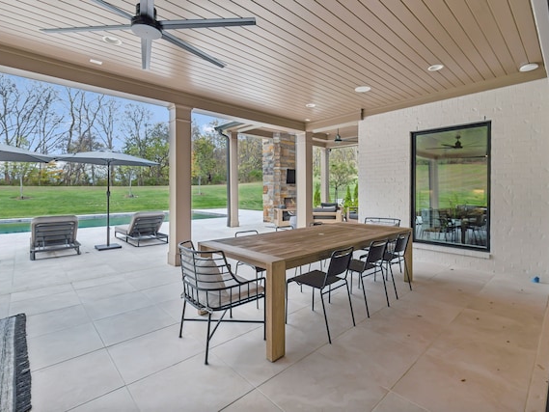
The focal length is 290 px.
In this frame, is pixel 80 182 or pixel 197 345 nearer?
pixel 197 345

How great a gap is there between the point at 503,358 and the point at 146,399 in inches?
95.5

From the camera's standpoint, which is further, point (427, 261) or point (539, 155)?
point (427, 261)

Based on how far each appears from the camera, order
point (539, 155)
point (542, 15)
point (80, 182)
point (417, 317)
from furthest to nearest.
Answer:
point (80, 182) > point (539, 155) > point (417, 317) > point (542, 15)

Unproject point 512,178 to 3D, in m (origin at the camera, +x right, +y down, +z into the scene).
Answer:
(3.21, -0.36, 3.85)

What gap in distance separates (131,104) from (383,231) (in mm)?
16256

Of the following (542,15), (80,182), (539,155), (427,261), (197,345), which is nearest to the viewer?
(542,15)

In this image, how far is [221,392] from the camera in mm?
1761

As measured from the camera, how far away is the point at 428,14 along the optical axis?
249cm

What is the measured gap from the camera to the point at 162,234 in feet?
23.4

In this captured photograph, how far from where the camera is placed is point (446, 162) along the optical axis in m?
4.65

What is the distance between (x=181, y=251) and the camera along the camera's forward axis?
2226mm

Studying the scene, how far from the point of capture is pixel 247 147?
717 inches

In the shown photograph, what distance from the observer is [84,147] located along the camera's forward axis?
48.5ft

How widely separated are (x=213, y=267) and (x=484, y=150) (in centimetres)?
426

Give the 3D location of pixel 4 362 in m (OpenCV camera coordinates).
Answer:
(-1.88, 1.09, 2.04)

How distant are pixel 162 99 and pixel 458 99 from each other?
4.46m

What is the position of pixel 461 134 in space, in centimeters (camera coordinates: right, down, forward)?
(288, -110, 442)

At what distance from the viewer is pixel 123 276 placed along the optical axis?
4146mm

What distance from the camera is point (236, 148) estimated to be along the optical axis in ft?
29.9

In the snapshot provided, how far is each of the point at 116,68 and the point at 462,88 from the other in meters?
4.82

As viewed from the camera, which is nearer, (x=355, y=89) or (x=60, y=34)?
(x=60, y=34)

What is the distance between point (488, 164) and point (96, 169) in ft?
52.6
